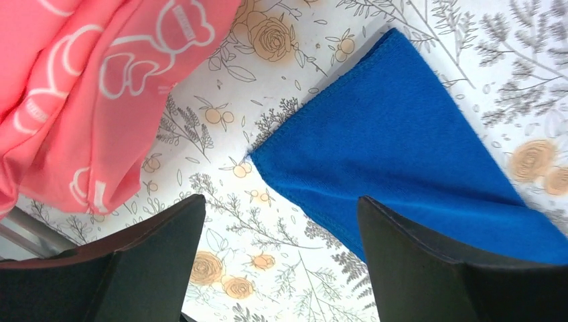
Input: Should the end effector go left or right so it's aligned with the pale pink towel at pixel column 97, row 56?
Output: Left
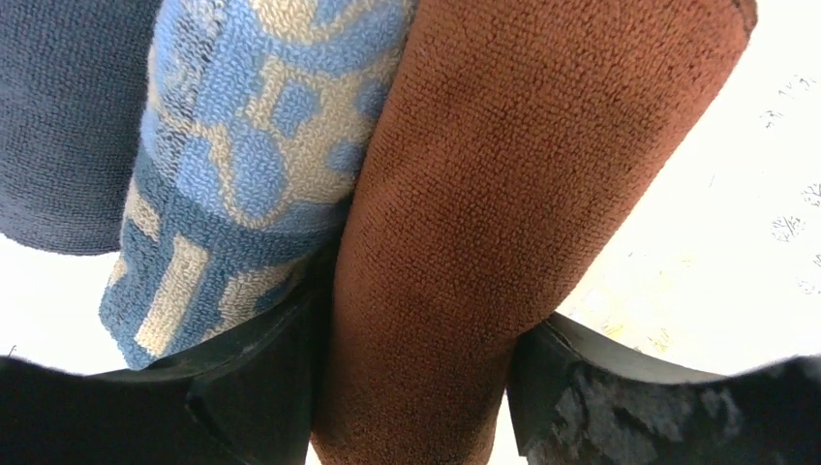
Input: Should the end effector go left or right so it's aligned with the dark grey roll?
Output: Left
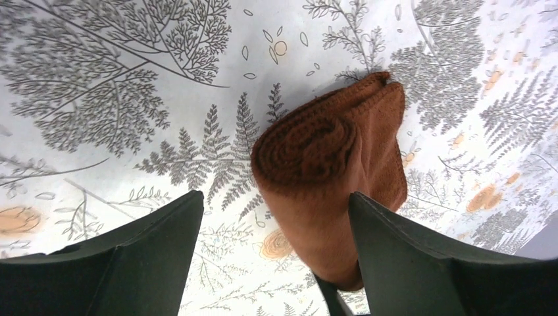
Input: Should the end effector go left or right so it's aligned with the brown towel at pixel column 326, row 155?
Output: Right
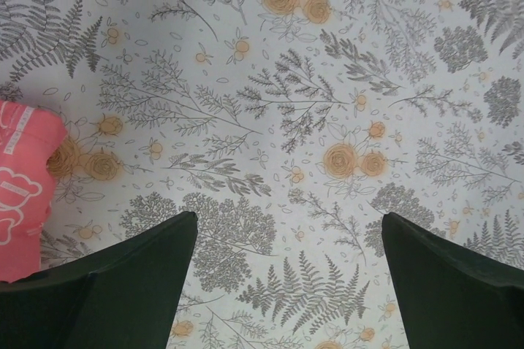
Input: Should the end effector go left or right so it's aligned with the pale pink towel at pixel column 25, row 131?
Output: Left
